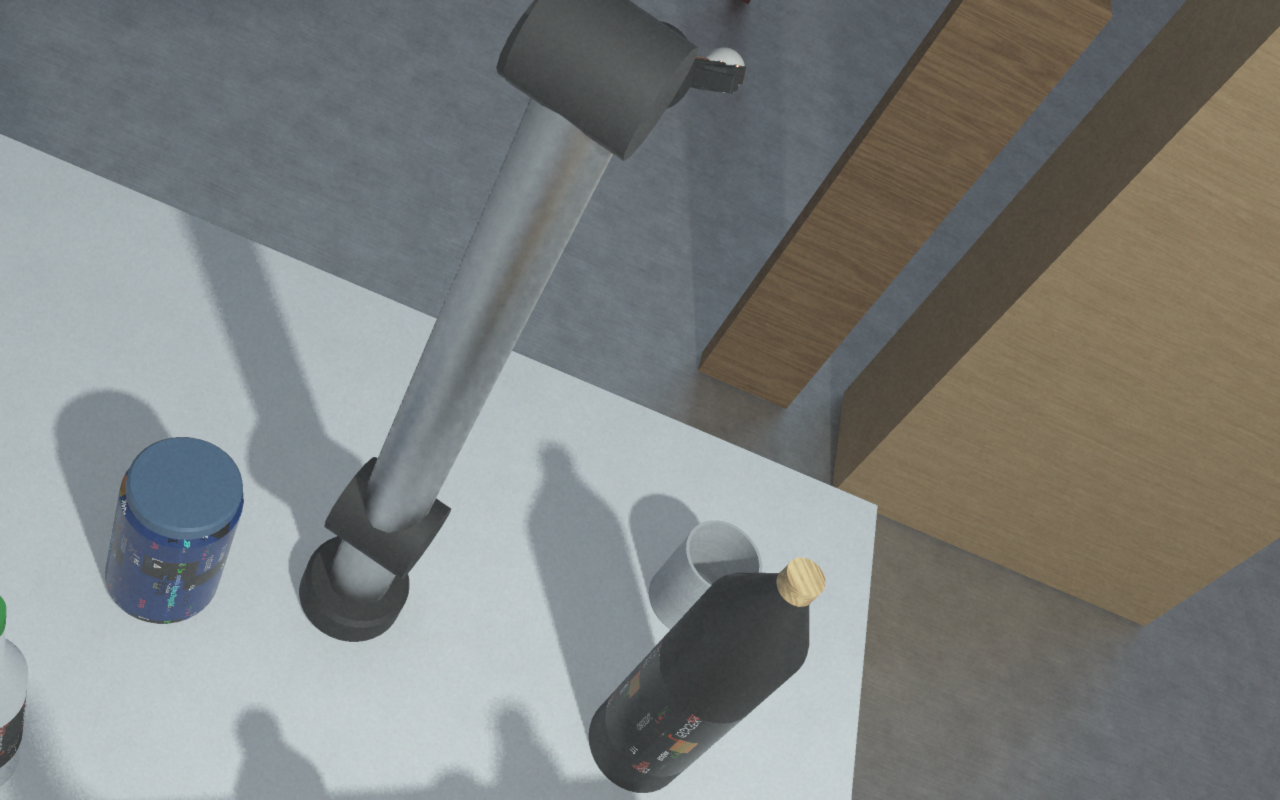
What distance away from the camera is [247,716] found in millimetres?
1033

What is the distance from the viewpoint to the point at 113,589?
1028 millimetres

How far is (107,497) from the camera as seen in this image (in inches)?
42.94

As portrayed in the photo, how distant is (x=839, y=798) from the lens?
3.925ft

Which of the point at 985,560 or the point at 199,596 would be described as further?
the point at 985,560

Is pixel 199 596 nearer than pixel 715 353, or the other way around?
pixel 199 596

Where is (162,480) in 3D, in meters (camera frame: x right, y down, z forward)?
(-0.341, 0.057, 0.953)

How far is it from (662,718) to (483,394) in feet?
1.06

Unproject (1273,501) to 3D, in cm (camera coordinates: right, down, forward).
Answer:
(106.9, 17.1, 225.1)

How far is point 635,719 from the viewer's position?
105.7cm

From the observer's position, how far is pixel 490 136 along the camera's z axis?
8.715 feet

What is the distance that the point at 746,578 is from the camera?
0.96m

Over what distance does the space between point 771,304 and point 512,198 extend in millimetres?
1659

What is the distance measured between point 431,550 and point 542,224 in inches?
20.94

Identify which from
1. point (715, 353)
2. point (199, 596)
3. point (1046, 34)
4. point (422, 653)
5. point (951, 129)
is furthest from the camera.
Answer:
point (715, 353)

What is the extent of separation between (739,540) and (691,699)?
0.823ft

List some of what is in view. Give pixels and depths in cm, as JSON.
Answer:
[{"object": "jar", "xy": [173, 529], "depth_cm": 93.7}]

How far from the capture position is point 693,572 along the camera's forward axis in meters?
1.17
